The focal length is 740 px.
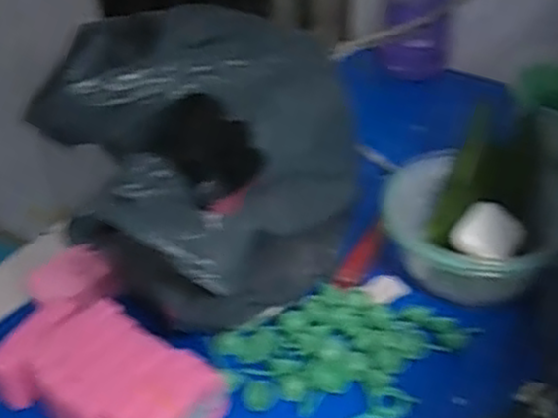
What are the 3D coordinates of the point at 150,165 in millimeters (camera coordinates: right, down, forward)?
(-96, -33, 547)

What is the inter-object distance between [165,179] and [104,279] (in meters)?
0.092

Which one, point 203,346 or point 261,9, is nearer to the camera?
point 203,346

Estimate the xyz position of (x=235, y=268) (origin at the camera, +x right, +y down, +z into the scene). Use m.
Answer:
(-0.026, 0.035, 0.430)

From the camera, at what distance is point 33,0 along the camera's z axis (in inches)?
58.54

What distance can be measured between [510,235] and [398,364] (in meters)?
0.141

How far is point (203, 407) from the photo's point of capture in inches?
18.39

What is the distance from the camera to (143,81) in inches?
20.69

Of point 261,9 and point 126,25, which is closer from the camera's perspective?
point 126,25

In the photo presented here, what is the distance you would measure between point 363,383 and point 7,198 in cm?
142.2

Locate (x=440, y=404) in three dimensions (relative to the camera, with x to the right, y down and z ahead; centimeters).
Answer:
(10.5, 12.8, 48.7)

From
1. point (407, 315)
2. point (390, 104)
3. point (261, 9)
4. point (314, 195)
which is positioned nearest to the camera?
point (314, 195)

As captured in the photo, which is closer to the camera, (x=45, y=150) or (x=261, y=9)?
(x=45, y=150)

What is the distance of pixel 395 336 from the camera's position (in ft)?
1.732

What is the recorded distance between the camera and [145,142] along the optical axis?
651 millimetres

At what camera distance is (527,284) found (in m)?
0.527

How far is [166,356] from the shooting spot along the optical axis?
0.482 metres

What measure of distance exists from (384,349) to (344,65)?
408mm

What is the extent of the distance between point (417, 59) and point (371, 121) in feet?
0.282

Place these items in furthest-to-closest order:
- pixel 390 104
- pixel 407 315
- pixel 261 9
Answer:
pixel 261 9, pixel 390 104, pixel 407 315

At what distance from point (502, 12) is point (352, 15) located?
17.3 cm

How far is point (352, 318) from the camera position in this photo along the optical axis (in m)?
0.541

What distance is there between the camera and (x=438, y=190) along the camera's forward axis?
594 mm
